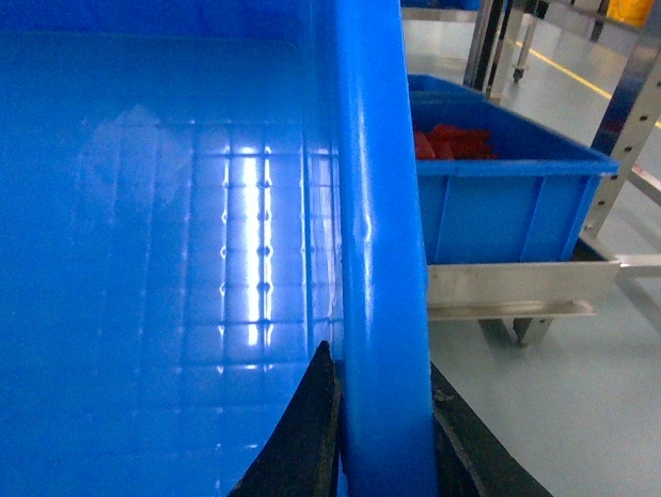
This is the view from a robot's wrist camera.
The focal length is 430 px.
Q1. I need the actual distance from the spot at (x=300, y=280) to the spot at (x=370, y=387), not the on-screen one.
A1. 0.164 metres.

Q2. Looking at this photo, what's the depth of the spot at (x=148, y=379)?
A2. 0.218 metres.

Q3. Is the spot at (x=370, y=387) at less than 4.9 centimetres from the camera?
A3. No.

